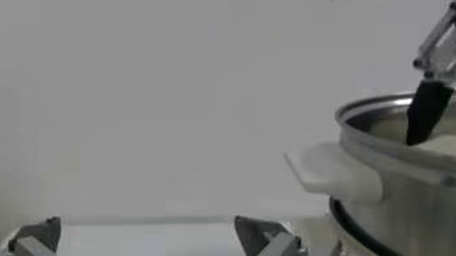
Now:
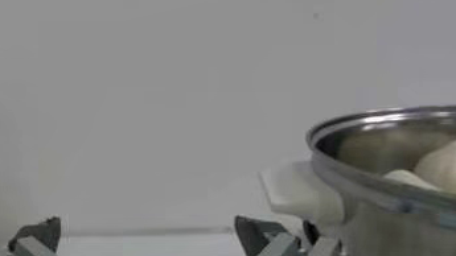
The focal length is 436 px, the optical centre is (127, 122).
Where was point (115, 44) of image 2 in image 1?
[126, 27]
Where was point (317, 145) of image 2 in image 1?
[348, 123]
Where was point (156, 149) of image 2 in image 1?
[166, 136]
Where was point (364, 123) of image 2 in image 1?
[393, 105]
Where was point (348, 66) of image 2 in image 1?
[364, 52]
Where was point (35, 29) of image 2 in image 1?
[43, 11]
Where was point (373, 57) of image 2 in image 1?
[390, 43]
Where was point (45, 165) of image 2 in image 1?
[52, 151]
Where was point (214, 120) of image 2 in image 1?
[226, 106]
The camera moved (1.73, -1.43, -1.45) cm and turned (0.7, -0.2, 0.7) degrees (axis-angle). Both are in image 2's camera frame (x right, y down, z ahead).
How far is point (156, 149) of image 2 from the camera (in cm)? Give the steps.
Match in image 1: (166, 136)
Lens distortion: small
Corrected for the turn = (166, 136) rotated by (-0.7, 0.2, -0.7) degrees = (168, 141)
Parallax in x = 168 - 156 = 12 px
Pixels from centre = 168 - 127 = 41 px
Depth = (focal length × move right - pixels from centre × move ahead) / parallax = (436 × 1.73 - 41 × (-1.45)) / 12 = (754.28 - (-59.45)) / 12 = 813.73 / 12 = 67.8 cm
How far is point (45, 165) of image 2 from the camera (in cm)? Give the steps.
Match in image 1: (52, 151)
Lens distortion: small
Corrected for the turn = (52, 151) rotated by (-0.7, 0.2, -0.7) degrees = (54, 157)
Parallax in x = 54 - 45 = 9 px, too small to triangulate
Depth by eye ≈ 69.9 cm
